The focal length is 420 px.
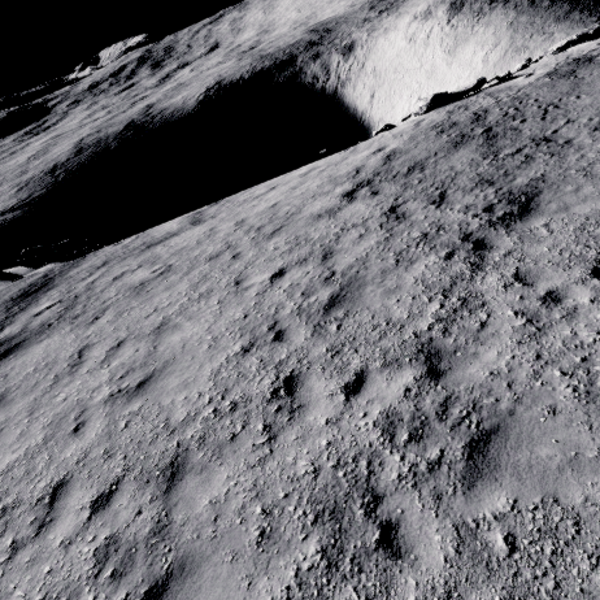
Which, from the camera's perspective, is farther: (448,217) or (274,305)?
(448,217)

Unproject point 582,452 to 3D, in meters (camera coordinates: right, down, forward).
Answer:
(2.97, 1.64, 4.59)

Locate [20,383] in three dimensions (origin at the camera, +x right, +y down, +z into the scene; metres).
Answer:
(-6.61, 1.97, 9.04)

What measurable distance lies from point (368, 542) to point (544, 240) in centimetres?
610

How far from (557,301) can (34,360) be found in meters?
11.0

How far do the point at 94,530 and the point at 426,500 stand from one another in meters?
4.44

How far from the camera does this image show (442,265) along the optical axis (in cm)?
810

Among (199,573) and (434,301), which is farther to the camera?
(434,301)

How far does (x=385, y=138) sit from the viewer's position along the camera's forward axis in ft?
54.1

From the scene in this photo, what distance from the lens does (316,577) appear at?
4139 mm

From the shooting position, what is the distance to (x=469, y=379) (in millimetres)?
5768

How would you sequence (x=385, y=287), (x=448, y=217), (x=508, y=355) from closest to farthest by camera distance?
(x=508, y=355) < (x=385, y=287) < (x=448, y=217)

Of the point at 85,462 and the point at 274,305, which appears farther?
the point at 274,305

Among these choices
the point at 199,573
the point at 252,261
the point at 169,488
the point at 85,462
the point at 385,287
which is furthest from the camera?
the point at 252,261

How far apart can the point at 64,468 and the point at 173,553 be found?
297cm

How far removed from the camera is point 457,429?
17.0 feet

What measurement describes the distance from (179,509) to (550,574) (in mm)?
4131

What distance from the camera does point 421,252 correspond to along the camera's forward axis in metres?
8.66

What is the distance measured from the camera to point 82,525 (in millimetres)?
5382

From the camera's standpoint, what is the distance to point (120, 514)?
5371 millimetres

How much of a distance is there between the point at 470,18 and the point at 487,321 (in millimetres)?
80350

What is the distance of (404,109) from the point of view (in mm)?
72211

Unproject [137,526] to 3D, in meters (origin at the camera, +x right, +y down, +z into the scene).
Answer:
(-2.20, 3.07, 5.15)
